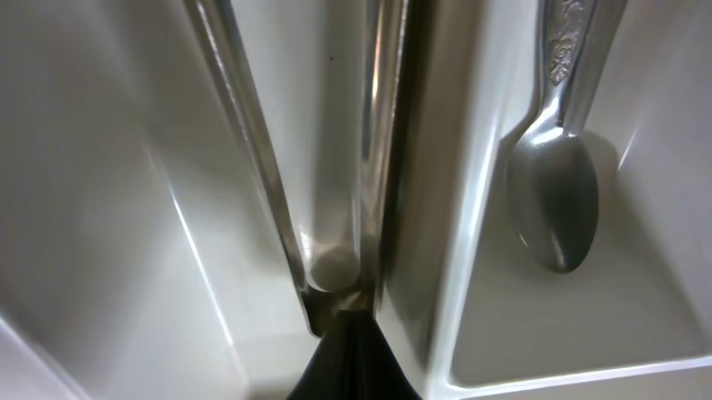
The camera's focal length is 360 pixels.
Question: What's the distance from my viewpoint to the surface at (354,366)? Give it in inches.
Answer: 2.6 inches.

